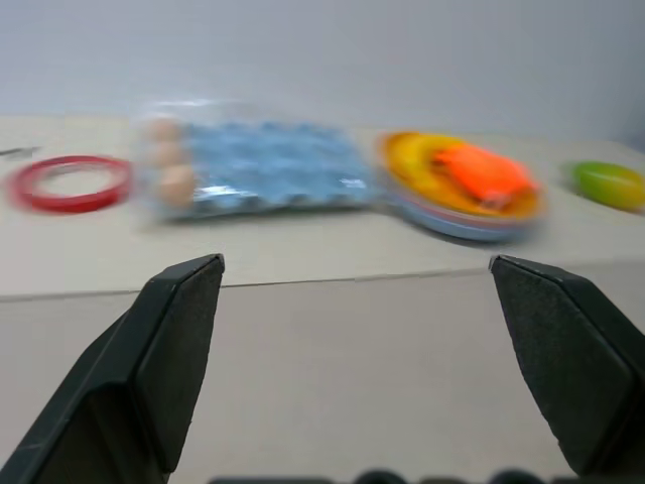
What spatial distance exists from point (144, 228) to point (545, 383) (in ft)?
1.094

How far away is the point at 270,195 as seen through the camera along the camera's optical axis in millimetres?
379

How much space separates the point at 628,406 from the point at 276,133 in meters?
0.414

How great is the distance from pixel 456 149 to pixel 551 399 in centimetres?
40.9

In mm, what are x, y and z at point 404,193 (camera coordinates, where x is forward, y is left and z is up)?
(412, -84, 53)

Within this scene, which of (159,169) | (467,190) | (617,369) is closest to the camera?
(617,369)

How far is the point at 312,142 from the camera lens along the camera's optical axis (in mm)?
439

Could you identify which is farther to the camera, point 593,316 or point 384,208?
point 384,208

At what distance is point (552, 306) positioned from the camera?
7.7 centimetres

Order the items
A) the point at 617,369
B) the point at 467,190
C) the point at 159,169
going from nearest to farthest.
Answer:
the point at 617,369, the point at 159,169, the point at 467,190

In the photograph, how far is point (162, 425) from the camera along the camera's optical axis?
6.6cm

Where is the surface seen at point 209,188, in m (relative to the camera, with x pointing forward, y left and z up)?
(0.357, 0.103, 0.050)

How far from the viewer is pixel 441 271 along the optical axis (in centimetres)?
35.6

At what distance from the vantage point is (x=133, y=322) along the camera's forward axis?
0.221 ft

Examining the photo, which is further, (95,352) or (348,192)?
(348,192)

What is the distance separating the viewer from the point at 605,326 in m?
0.066

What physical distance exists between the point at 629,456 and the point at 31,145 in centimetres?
54.0

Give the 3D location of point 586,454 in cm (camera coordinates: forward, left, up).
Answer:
(6.7, -4.5, -3.6)

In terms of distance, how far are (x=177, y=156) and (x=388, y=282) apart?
216 mm

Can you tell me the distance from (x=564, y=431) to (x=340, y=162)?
0.374 meters

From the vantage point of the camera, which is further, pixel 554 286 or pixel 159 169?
pixel 159 169

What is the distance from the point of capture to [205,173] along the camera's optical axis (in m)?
0.360

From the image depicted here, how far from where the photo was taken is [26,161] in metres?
0.403
